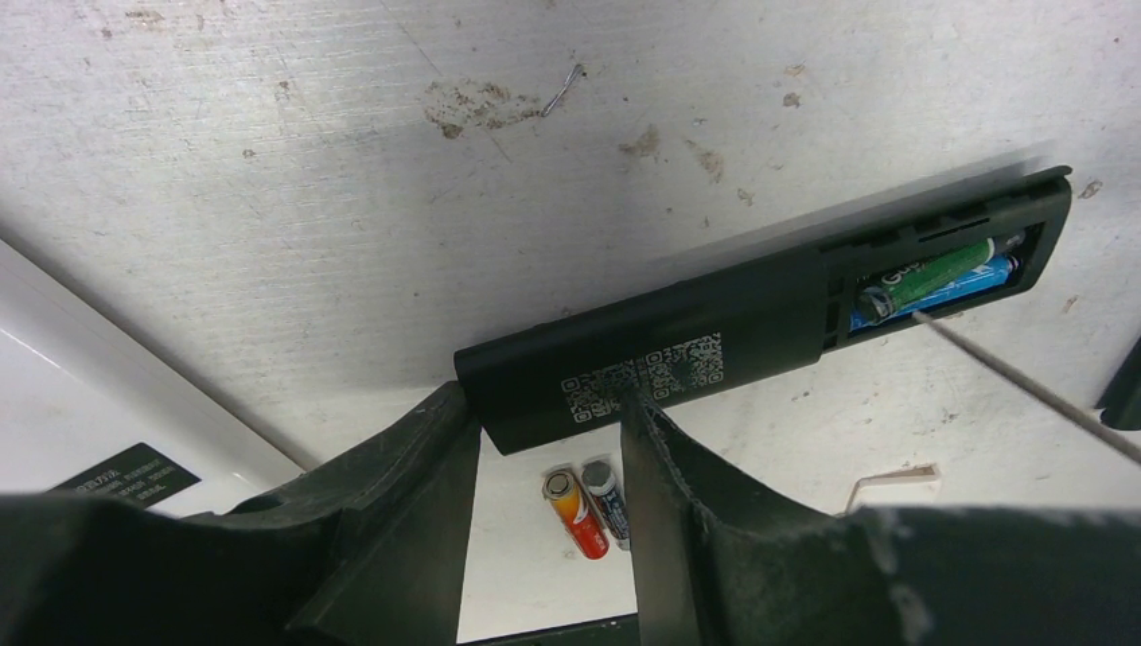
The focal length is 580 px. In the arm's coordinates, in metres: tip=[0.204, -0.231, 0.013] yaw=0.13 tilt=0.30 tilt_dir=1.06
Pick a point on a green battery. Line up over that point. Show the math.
Green battery: at (921, 276)
Going straight down, the gripper lands at: (547, 396)
Offset right in the image ≈ 0.092 m
Offset up in the image ≈ 0.029 m
Image right, in the arm's axes = (cos(yaw), sin(yaw)) = (cos(0.13), sin(0.13)) = (0.992, 0.130)
Image up, in the arm's axes = (-sin(yaw), cos(yaw)) = (-0.130, 0.992)
Move = offset right × image right + offset up × image up = 0.092 × (0.992, 0.130) + 0.029 × (-0.130, 0.992) = (0.087, 0.041) m
Goal = tip + move = (0.204, -0.231) + (0.087, 0.041) = (0.291, -0.190) m
Distance to move = √(0.087² + 0.041²) = 0.096 m
Already lined up (within 0.02 m)? 0.096 ≥ 0.02, so no
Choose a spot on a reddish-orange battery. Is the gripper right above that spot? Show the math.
Reddish-orange battery: at (560, 487)
Going straight down, the gripper lands at: (547, 396)
Offset right in the image ≈ 0.005 m
Offset up in the image ≈ -0.047 m
Image right, in the arm's axes = (cos(yaw), sin(yaw)) = (cos(0.13), sin(0.13)) = (0.992, 0.130)
Image up, in the arm's axes = (-sin(yaw), cos(yaw)) = (-0.130, 0.992)
Move = offset right × image right + offset up × image up = 0.005 × (0.992, 0.130) + (-0.047) × (-0.130, 0.992) = (0.011, -0.046) m
Goal = tip + move = (0.204, -0.231) + (0.011, -0.046) = (0.215, -0.277) m
Distance to move = √(0.011² + (-0.046)²) = 0.047 m
Lined up (within 0.02 m)? 0.047 ≥ 0.02, so no
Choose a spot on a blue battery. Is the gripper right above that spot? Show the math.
Blue battery: at (988, 275)
Going straight down, the gripper lands at: (547, 396)
Offset right in the image ≈ 0.113 m
Offset up in the image ≈ 0.027 m
Image right, in the arm's axes = (cos(yaw), sin(yaw)) = (cos(0.13), sin(0.13)) = (0.992, 0.130)
Image up, in the arm's axes = (-sin(yaw), cos(yaw)) = (-0.130, 0.992)
Move = offset right × image right + offset up × image up = 0.113 × (0.992, 0.130) + 0.027 × (-0.130, 0.992) = (0.109, 0.041) m
Goal = tip + move = (0.204, -0.231) + (0.109, 0.041) = (0.313, -0.190) m
Distance to move = √(0.109² + 0.041²) = 0.116 m
Lined up (within 0.02 m)? 0.116 ≥ 0.02, so no
